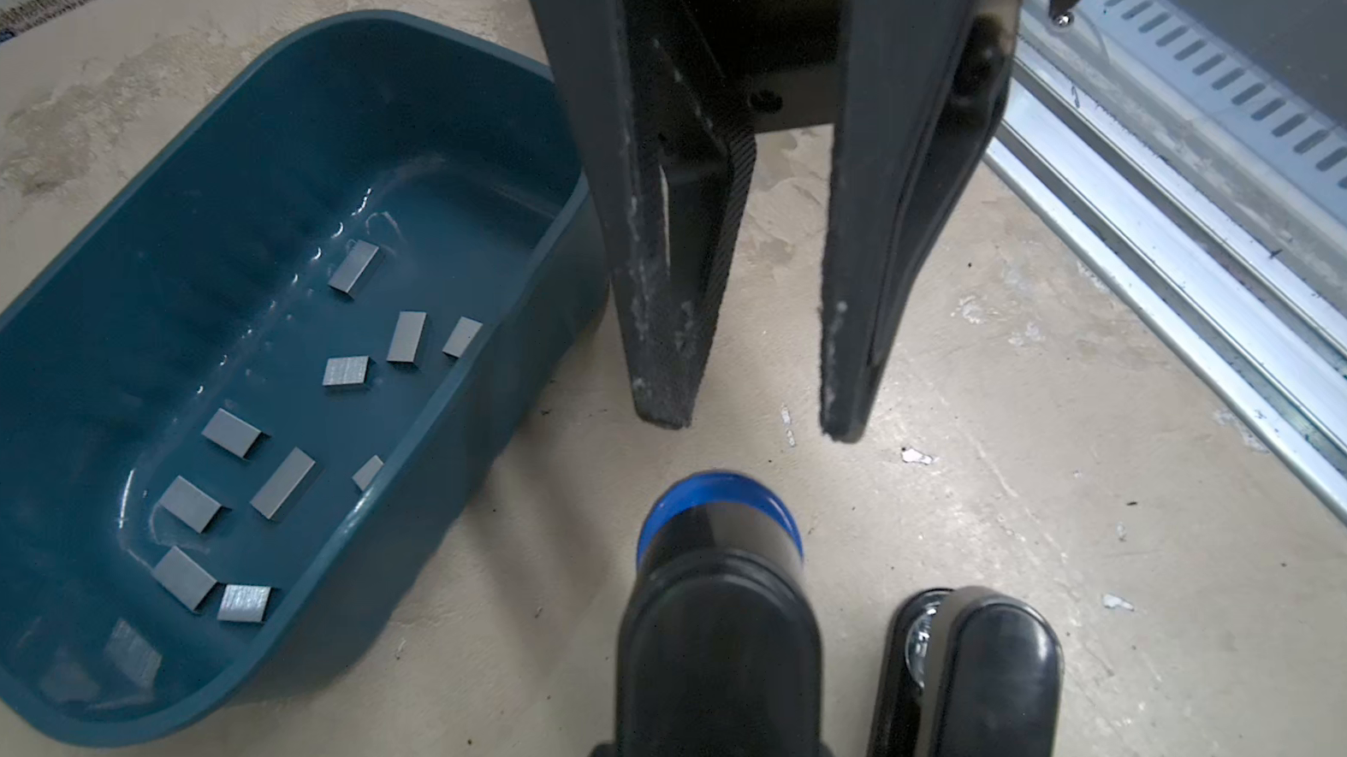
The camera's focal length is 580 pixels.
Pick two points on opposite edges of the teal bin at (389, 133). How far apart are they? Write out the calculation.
True size ≈ 16.9 cm
Edges: (98, 215), (437, 543)
Apparent size = sqrt((437 - 98)^2 + (543 - 215)^2) = 472 px
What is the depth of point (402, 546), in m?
0.195
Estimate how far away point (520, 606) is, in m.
0.218
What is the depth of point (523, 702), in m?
0.206
